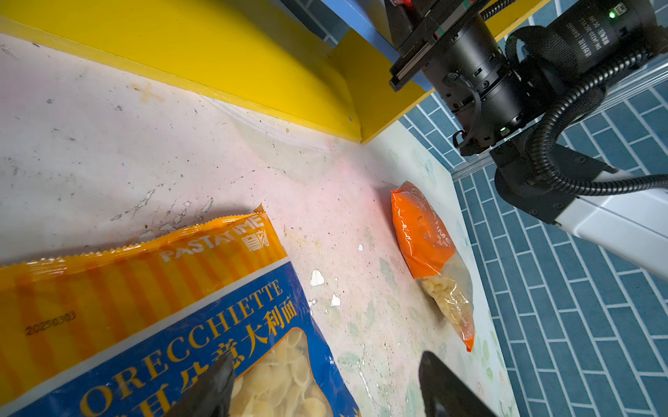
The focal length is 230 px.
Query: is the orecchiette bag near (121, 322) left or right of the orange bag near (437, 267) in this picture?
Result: left
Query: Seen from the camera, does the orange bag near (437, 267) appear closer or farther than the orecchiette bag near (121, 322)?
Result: farther
